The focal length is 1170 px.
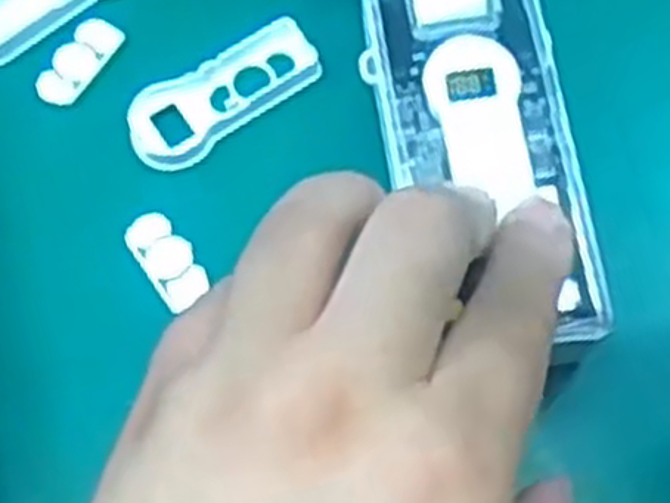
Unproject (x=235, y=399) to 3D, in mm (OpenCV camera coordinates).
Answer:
(-20, 29, 227)

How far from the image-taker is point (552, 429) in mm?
297

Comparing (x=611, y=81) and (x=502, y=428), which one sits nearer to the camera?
(x=502, y=428)

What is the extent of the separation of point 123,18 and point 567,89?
130 mm

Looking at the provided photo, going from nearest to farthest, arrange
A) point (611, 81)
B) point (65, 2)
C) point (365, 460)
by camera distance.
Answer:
point (365, 460) → point (611, 81) → point (65, 2)

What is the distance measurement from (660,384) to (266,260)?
114 millimetres

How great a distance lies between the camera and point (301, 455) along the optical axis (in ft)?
0.707

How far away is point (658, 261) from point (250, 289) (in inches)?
4.54

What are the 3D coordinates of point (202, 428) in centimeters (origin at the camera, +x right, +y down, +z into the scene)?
(-2.6, 3.5, 22.7)

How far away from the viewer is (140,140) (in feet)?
1.064

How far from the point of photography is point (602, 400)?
0.297 m

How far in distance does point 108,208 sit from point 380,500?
0.141m

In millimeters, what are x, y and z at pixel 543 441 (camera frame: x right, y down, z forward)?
(54, 49, 297)

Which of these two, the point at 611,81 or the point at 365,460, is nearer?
the point at 365,460

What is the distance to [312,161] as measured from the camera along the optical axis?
0.330 meters

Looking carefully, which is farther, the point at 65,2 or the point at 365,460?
the point at 65,2

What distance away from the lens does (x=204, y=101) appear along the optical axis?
32.8cm

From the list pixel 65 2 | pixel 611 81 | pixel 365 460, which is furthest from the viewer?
pixel 65 2

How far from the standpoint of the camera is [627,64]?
0.980 ft

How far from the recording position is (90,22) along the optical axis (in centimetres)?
33.9

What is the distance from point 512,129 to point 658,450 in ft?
0.292

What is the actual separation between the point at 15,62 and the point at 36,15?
0.58 inches

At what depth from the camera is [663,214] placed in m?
0.299
